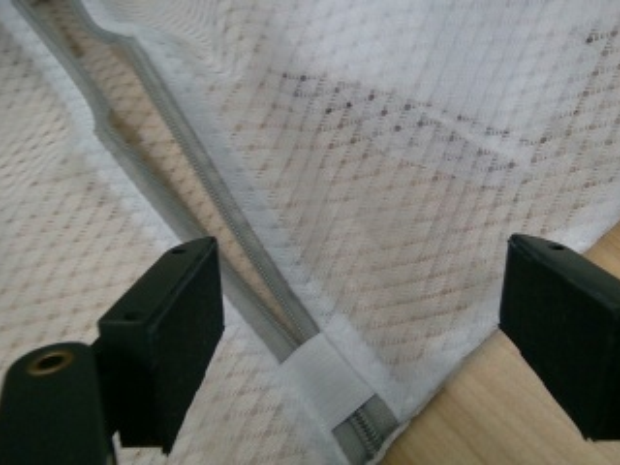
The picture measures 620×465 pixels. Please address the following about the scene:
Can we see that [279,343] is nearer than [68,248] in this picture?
Yes

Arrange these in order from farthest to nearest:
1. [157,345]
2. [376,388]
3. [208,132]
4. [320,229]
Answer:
[208,132] > [320,229] > [376,388] > [157,345]

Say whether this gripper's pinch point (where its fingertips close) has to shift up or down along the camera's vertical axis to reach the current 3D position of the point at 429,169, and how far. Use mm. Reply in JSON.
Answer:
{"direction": "up", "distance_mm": 31}

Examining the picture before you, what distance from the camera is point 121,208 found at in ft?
0.541

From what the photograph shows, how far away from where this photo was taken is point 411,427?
0.125m

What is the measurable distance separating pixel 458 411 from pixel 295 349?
0.053 metres

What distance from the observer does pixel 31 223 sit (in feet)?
0.539

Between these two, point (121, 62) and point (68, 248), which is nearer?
point (68, 248)

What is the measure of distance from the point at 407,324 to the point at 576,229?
71mm

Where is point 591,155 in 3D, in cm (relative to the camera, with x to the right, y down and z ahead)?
(10.8, -2.9, 15.6)

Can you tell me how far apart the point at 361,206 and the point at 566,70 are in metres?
0.103

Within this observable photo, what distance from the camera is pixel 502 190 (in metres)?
0.154

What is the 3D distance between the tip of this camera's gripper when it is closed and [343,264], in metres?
0.032

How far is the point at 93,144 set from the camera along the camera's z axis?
0.590ft

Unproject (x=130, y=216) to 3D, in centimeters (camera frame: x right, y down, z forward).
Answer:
(-6.8, -0.6, 16.3)

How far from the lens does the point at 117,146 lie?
0.179 m

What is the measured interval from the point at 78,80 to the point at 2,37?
0.057 metres

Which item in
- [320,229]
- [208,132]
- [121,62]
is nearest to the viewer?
[320,229]

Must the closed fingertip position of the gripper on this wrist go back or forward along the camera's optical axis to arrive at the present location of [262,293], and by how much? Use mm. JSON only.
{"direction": "forward", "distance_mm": 30}

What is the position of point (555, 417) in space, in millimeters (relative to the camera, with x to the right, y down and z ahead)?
(74, 56, 124)

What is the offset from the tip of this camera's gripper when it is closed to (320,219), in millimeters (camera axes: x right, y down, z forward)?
(-9, -11, 41)

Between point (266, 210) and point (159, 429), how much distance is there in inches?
3.79

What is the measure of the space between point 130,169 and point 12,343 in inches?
2.92

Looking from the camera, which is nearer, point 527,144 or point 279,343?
point 279,343

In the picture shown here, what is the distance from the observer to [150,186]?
0.168 metres

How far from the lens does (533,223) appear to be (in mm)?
148

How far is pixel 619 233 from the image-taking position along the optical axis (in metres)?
0.147
